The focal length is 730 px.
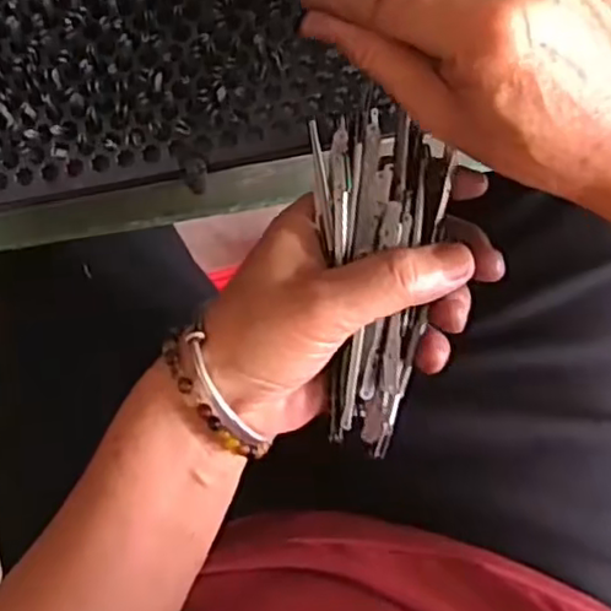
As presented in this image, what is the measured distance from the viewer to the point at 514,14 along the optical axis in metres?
0.220

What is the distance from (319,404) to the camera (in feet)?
1.033

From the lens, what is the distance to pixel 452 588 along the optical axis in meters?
0.368

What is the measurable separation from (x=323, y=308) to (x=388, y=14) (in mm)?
107

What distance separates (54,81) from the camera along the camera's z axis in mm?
290

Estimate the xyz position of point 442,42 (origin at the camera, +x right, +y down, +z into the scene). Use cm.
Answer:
(4.3, -8.4, 23.2)

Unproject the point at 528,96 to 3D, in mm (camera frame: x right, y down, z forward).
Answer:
(67, -67, 236)

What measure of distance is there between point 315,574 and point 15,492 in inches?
8.75

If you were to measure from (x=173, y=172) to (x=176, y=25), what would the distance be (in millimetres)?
67

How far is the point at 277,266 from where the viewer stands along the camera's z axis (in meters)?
0.295

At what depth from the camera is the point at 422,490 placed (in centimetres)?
46.2

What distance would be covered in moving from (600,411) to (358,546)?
0.166 meters

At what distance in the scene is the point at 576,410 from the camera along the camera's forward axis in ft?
1.512

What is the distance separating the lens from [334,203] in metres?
0.294

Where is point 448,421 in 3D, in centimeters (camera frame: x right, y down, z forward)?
(7.6, 6.0, 46.6)

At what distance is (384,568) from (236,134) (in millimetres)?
202

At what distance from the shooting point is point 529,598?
38.1cm
